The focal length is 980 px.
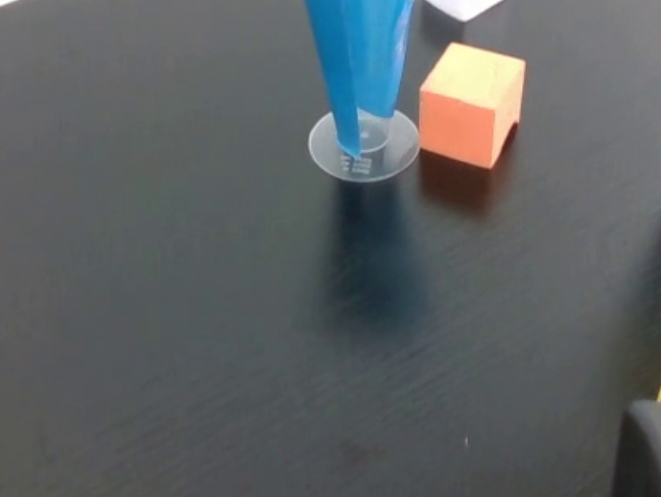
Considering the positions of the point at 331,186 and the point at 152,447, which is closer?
the point at 152,447

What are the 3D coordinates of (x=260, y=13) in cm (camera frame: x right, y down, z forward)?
(-3.8, -12.8, 53.0)

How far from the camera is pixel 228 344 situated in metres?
0.375

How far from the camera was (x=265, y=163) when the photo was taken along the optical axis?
44.6 centimetres

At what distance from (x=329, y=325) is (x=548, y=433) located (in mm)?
91

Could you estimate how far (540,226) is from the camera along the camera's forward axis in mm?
406

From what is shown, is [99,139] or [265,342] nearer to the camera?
[265,342]

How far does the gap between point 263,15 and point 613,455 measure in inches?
12.11

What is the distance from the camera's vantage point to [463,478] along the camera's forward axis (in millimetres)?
330

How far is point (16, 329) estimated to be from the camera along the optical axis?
387 mm

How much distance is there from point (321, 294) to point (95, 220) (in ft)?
0.362

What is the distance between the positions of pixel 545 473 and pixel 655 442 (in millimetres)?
236

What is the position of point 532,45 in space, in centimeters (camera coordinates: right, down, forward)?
(10.2, -10.2, 49.3)

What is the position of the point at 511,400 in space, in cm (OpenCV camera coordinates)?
(6.4, 5.4, 34.9)

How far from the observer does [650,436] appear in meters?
0.105

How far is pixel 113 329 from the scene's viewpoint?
0.384 meters

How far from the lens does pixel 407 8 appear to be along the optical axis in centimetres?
38.4

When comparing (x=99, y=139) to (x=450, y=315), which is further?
(x=99, y=139)

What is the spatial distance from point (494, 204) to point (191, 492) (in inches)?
6.93

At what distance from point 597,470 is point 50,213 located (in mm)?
251

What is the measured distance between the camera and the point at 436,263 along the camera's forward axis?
396 millimetres
